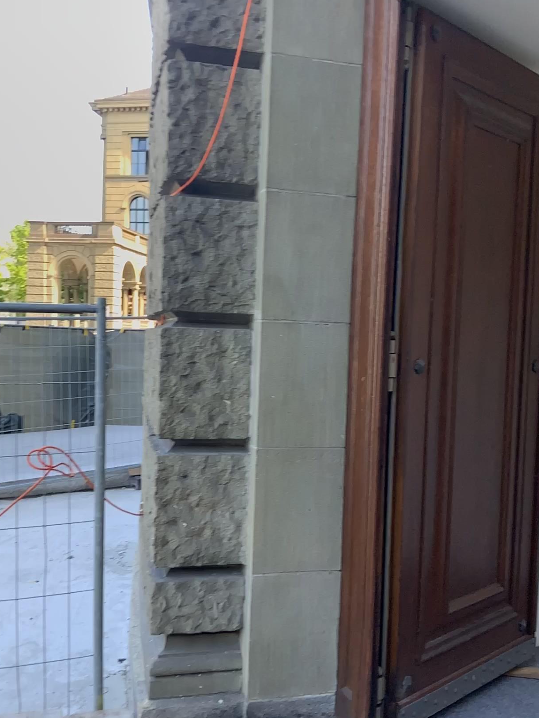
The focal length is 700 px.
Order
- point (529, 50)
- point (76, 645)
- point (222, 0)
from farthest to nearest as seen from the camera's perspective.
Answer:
point (76, 645), point (529, 50), point (222, 0)

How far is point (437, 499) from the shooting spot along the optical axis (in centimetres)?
290

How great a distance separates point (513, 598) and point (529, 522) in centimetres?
37

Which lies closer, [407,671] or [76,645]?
[407,671]

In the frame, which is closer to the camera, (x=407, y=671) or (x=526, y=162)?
(x=407, y=671)

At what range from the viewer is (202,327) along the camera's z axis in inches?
110

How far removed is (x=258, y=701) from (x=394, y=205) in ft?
6.77

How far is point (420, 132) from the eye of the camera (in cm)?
274

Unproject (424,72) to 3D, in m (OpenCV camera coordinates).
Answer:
(0.59, -1.10, 2.73)

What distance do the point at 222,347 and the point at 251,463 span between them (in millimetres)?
479

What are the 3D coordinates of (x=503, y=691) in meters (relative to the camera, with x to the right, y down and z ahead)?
(1.08, 1.54, 3.25)

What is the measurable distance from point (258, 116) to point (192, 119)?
26 cm

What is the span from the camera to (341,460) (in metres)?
2.87

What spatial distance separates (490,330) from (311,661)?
1.62 m

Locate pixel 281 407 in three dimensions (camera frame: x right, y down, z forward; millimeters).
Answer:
(49, 193, 2816)

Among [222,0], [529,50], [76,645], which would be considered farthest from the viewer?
[76,645]

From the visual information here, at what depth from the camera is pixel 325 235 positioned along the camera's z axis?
9.25 feet

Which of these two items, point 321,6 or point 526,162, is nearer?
point 321,6

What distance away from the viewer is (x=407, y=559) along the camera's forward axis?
9.16 ft

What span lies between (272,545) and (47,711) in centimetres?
129

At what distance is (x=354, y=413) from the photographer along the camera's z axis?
2842 millimetres

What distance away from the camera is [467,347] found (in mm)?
3014

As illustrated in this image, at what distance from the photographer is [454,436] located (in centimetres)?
296
